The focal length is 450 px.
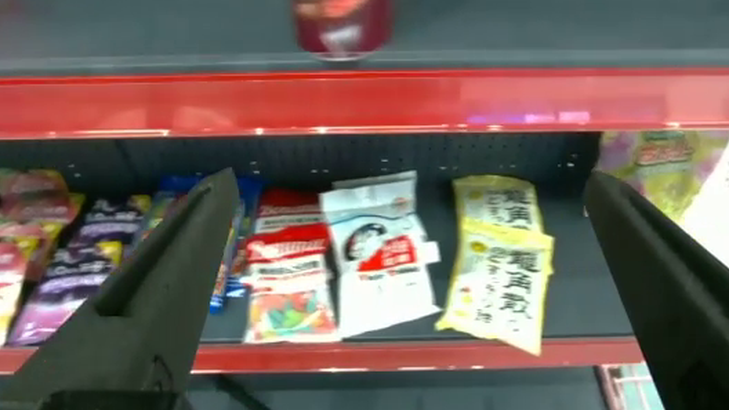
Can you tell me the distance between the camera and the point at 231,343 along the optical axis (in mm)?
614

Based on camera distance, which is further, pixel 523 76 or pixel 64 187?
pixel 64 187

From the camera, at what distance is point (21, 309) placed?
66.5cm

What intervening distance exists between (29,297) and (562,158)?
84.0 cm

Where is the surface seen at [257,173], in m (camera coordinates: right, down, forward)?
(-0.180, -0.053, 0.773)

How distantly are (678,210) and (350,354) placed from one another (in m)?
0.527

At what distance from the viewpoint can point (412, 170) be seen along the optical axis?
76.8 cm

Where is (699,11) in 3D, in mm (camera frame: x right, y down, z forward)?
(250, -145, 334)

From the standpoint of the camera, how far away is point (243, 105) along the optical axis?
0.297 meters

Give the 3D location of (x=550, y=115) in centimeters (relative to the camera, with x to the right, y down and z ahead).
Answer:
(12.4, -6.0, 30.0)

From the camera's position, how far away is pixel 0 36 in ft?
1.117

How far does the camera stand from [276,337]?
609 millimetres

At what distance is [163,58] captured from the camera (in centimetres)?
30.8

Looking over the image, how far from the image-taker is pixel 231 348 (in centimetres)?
61.3

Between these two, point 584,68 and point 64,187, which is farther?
point 64,187

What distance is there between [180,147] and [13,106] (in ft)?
1.458

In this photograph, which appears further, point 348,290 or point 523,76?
point 348,290

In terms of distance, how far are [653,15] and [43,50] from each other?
43.8cm

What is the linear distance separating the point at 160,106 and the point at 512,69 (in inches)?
8.99

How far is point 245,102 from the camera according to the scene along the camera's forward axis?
0.296 metres

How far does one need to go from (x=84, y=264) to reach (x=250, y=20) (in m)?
0.534
